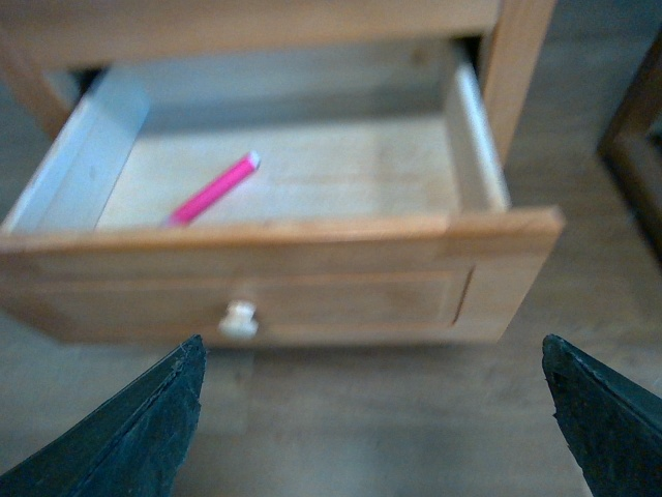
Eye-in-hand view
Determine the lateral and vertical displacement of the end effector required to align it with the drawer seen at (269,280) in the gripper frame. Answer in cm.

4.6 left, 6.7 down

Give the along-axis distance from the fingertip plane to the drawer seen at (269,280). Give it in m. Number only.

0.129

